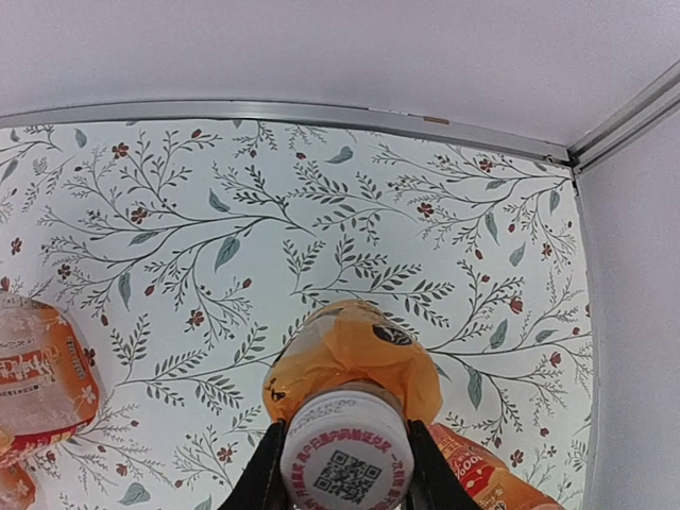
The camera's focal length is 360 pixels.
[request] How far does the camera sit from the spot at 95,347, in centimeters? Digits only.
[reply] 25.1
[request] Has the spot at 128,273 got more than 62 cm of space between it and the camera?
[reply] no
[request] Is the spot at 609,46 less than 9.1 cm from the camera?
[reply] no
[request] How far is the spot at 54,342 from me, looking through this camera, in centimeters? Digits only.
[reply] 21.3
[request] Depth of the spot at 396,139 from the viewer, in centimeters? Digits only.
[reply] 34.2
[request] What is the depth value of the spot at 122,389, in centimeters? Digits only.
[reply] 24.7
